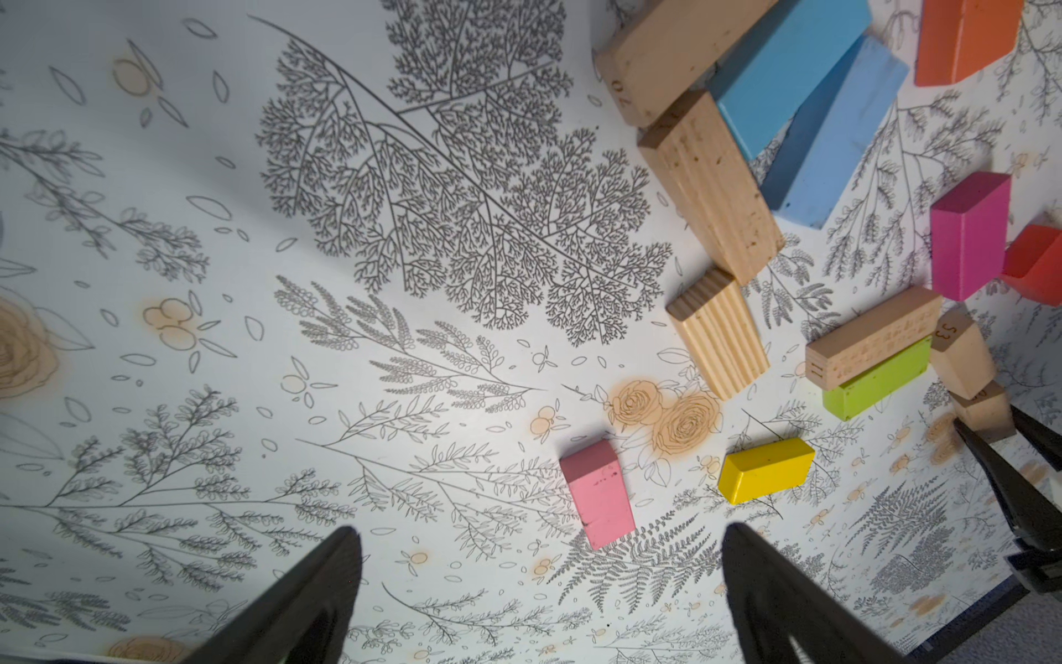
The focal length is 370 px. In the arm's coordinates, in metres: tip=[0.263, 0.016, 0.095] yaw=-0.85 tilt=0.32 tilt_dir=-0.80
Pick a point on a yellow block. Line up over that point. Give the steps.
Yellow block: pixel (765, 467)
Spot straight below the gripper: (479, 372)
Offset right in the picture ≈ 0.166 m
Offset up in the picture ≈ -0.085 m
Picture right, in the arm's axes = (cos(yaw), sin(yaw)) = (cos(-0.85), sin(-0.85)) = (0.660, -0.751)
Picture up, in the arm's axes = (-sin(yaw), cos(yaw)) = (0.751, 0.660)
Move = offset right × picture right + offset up × picture up = 0.166 × (0.660, -0.751) + (-0.085) × (0.751, 0.660) = (0.046, -0.181) m
Goal = tip + move = (0.263, 0.016) + (0.046, -0.181) = (0.309, -0.165) m
Distance to move = √(0.046² + (-0.181)²) = 0.187 m
Lined up before moving (within 0.02 m)? 0.187 ≥ 0.02, so no
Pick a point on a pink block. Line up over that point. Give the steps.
Pink block: pixel (598, 495)
Spot straight below the gripper: (479, 372)
Offset right in the picture ≈ 0.054 m
Offset up in the picture ≈ -0.072 m
Picture right, in the arm's axes = (cos(yaw), sin(yaw)) = (cos(-0.85), sin(-0.85)) = (0.660, -0.751)
Picture up, in the arm's axes = (-sin(yaw), cos(yaw)) = (0.751, 0.660)
Move = offset right × picture right + offset up × picture up = 0.054 × (0.660, -0.751) + (-0.072) × (0.751, 0.660) = (-0.018, -0.088) m
Goal = tip + move = (0.263, 0.016) + (-0.018, -0.088) = (0.245, -0.072) m
Distance to move = √((-0.018)² + (-0.088)²) = 0.090 m
Lined up before moving (within 0.02 m)? 0.090 ≥ 0.02, so no
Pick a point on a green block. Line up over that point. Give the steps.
Green block: pixel (873, 383)
Spot straight below the gripper: (479, 372)
Offset right in the picture ≈ 0.228 m
Offset up in the picture ≈ -0.037 m
Picture right, in the arm's axes = (cos(yaw), sin(yaw)) = (cos(-0.85), sin(-0.85)) = (0.660, -0.751)
Picture up, in the arm's axes = (-sin(yaw), cos(yaw)) = (0.751, 0.660)
Move = offset right × picture right + offset up × picture up = 0.228 × (0.660, -0.751) + (-0.037) × (0.751, 0.660) = (0.123, -0.196) m
Goal = tip + move = (0.263, 0.016) + (0.123, -0.196) = (0.386, -0.180) m
Distance to move = √(0.123² + (-0.196)²) = 0.231 m
Lined up before moving (within 0.02 m)? 0.231 ≥ 0.02, so no
